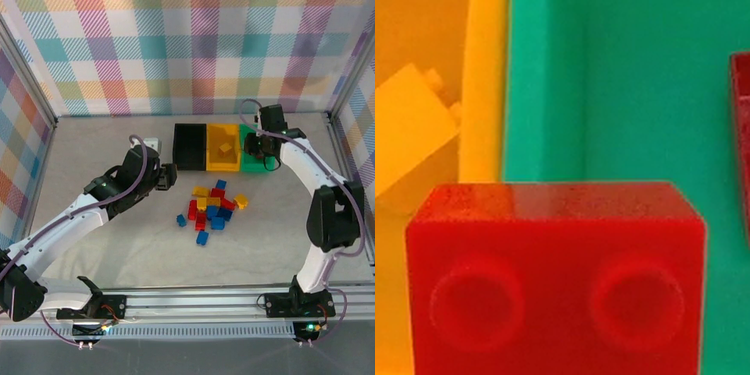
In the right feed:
Along the viewing direction, how far away is the yellow brick located at (396, 130)?
(A) 145 mm
(B) 225 mm
B

Could you estimate how far the red brick located at (557, 370) is from the camera?
(A) 71 mm
(B) 128 mm
(C) 39 mm
(D) 22 mm
A

How far off is pixel (398, 23) from whoever took this picture?
(A) 906 mm
(B) 267 mm
(C) 402 mm
(D) 603 mm
B

